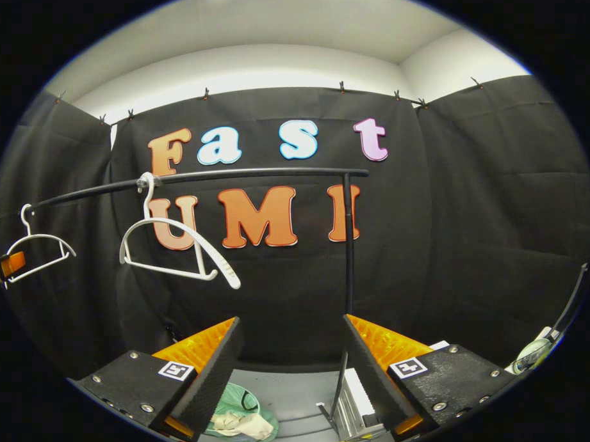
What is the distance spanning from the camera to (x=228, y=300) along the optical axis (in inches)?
40.27

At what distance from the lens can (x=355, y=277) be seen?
3.471ft

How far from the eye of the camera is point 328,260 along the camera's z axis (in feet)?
3.421

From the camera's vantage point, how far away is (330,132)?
984 mm

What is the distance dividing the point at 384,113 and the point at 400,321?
5.024ft

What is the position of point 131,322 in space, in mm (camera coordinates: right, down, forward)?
(-990, 687, 786)

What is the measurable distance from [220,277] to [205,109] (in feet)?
3.647

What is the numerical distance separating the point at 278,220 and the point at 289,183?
21.1 cm

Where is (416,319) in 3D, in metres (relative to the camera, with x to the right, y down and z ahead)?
(0.875, 0.782, 1.103)

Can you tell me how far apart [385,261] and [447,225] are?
454mm

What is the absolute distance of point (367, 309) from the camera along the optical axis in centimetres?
108.3

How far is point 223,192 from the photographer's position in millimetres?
965

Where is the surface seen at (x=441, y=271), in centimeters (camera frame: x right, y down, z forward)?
(89.6, 33.8, 97.9)

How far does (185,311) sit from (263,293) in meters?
0.590

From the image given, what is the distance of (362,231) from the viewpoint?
1.035 meters

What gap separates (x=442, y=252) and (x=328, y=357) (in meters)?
1.078

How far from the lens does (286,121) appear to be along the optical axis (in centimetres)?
97.3

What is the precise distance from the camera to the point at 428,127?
96.9cm
